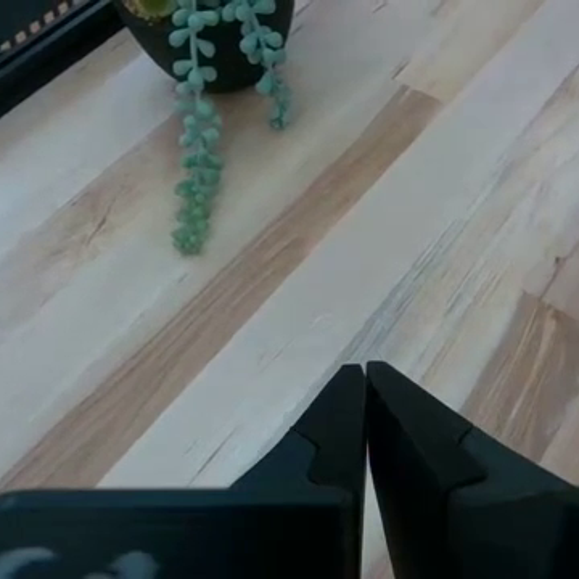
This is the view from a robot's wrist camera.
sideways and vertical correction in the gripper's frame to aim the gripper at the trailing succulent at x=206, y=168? left by 0.068 meters / up by 0.024 meters
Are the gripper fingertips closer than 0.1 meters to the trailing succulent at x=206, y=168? no
